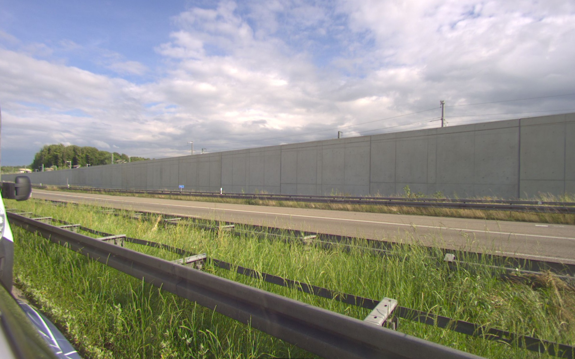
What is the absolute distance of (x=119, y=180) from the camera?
57911mm

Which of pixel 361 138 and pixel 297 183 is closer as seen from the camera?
pixel 361 138

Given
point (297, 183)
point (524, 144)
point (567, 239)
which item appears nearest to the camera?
point (567, 239)

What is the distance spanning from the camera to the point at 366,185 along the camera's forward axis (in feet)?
84.1

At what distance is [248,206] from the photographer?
24763 millimetres

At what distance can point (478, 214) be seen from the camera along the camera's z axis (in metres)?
15.2

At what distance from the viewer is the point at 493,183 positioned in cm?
1993

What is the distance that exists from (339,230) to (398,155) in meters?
15.7

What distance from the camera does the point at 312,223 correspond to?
41.7 feet

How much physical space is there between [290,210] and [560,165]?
53.7ft

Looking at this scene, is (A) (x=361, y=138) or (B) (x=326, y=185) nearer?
(A) (x=361, y=138)

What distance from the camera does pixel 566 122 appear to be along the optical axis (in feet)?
58.0

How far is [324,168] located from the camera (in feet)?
92.9

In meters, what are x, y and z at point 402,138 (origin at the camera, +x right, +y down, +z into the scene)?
(9.46, -3.13, 23.73)

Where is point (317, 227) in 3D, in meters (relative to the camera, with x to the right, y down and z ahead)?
(1.30, 1.80, 11.20)

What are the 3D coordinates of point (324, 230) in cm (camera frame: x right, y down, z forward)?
(145, 178, 1055)

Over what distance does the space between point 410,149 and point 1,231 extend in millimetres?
24012

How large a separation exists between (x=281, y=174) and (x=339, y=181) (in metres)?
6.96

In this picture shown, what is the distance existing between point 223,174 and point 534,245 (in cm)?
3336

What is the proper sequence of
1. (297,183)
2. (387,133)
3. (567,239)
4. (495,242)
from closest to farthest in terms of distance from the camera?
(495,242), (567,239), (387,133), (297,183)

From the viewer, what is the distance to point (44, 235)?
5.49 m

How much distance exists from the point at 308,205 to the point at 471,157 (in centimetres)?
1180

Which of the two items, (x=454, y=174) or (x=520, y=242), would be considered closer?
(x=520, y=242)
